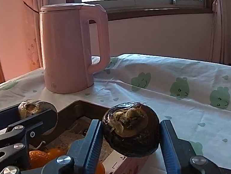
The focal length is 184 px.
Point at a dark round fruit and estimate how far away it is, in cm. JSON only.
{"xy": [132, 130], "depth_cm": 10.3}
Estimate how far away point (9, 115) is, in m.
0.152
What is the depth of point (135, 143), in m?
0.102
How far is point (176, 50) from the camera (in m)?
1.823
